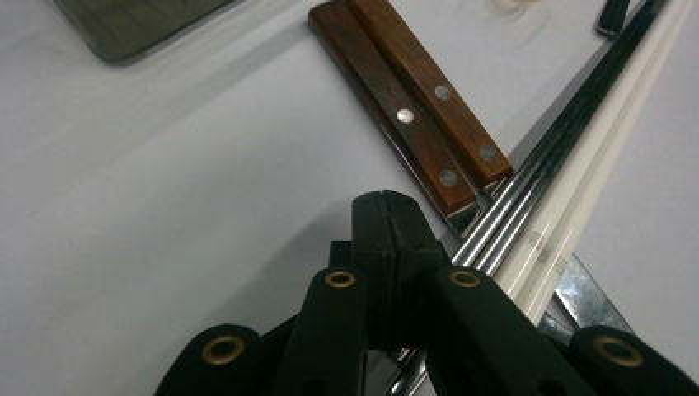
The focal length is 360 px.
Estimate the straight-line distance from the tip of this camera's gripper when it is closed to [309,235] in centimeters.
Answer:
2.3

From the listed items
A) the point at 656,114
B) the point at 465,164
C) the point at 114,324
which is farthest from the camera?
the point at 656,114

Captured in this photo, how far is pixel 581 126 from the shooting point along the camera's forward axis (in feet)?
0.457

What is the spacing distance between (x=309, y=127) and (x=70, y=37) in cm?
10.1

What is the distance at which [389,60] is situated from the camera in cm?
13.6

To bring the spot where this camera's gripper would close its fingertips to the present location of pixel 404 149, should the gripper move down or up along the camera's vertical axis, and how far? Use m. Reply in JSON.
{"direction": "up", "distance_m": 0.024}

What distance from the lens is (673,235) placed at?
12.7cm

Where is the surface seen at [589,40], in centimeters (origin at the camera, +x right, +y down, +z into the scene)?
(10.9, -7.2, 16.1)

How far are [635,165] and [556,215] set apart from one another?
4.8cm

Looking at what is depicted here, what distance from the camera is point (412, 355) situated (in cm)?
8.7

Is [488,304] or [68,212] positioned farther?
[68,212]

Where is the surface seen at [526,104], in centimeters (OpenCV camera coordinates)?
(7.2, -3.8, 14.4)

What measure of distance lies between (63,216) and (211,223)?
1.83 inches

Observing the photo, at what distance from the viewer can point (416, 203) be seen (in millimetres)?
93

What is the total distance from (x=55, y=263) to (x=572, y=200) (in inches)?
6.65

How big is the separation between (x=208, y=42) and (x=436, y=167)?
0.104 m

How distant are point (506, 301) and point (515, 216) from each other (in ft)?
0.211

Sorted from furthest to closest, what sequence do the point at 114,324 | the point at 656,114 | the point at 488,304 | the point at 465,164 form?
1. the point at 656,114
2. the point at 465,164
3. the point at 114,324
4. the point at 488,304

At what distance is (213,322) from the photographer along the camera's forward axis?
0.104 metres

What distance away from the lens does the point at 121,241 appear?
0.364ft

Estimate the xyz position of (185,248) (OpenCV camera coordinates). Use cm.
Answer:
(-5.1, 1.6, 11.2)

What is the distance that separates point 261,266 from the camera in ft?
0.365

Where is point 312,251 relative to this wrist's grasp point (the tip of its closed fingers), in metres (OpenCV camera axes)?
(-0.021, 0.009, 0.001)

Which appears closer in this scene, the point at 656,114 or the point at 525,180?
the point at 525,180

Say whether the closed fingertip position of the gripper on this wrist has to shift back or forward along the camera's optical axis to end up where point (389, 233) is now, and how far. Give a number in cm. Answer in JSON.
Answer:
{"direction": "back", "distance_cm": 3.1}

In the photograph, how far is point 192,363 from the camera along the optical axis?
5.3 cm

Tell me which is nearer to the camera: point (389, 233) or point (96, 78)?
point (389, 233)
